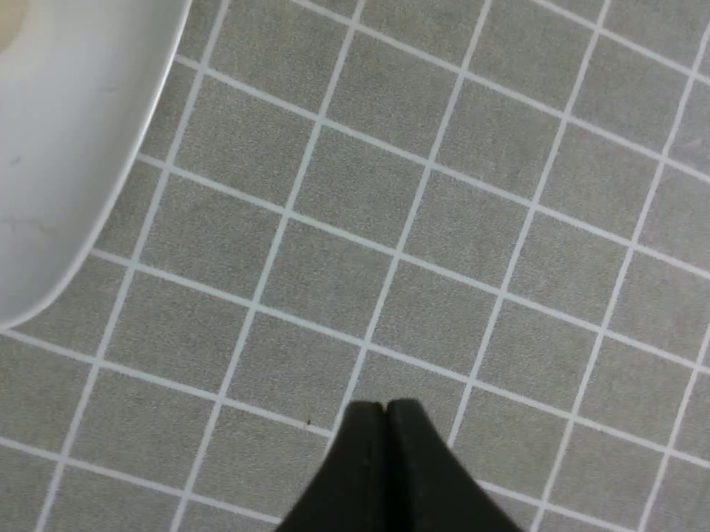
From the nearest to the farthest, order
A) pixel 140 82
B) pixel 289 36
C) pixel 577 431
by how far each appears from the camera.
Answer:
pixel 140 82 → pixel 289 36 → pixel 577 431

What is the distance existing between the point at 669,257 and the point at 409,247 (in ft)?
0.378

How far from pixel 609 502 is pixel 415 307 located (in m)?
0.122

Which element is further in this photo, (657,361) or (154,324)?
(657,361)

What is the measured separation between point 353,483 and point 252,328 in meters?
0.185

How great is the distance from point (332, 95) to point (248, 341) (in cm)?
10.4

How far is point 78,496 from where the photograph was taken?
10.14 inches

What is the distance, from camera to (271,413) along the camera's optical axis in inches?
10.56

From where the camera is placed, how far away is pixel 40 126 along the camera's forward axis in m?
0.246

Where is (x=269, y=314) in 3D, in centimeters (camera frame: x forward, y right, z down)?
(26.7, -3.4, 1.9)

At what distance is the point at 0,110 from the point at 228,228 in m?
0.091

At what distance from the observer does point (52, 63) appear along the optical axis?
9.68 inches

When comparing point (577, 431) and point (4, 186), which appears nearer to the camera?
point (4, 186)

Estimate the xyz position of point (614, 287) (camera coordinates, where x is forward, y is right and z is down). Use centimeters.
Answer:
(28.9, 11.2, 0.9)

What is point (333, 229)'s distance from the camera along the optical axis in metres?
0.270

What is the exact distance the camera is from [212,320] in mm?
264

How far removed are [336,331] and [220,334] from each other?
4.6cm

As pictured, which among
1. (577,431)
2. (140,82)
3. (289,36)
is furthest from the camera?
(577,431)

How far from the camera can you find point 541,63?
0.920 feet

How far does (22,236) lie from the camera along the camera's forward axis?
243 mm

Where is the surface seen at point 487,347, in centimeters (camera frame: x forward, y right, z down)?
(28.1, 5.6, 3.4)

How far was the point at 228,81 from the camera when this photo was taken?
0.262m

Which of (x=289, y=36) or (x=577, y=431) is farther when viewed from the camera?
(x=577, y=431)
